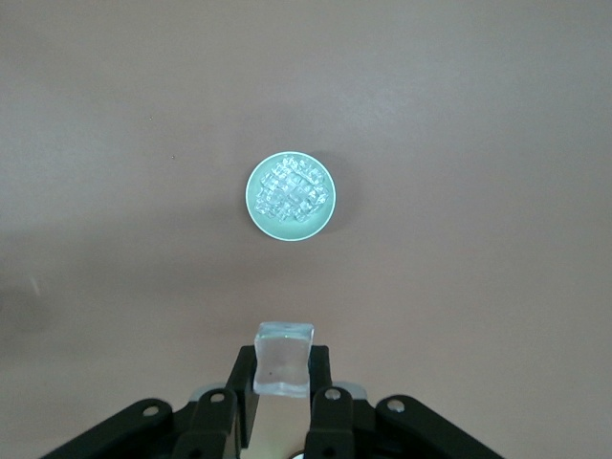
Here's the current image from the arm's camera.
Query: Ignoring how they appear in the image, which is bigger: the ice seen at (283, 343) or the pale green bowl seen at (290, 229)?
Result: pale green bowl
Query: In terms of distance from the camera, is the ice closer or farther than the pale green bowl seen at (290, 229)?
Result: closer
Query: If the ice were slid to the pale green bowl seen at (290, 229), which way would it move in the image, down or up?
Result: up
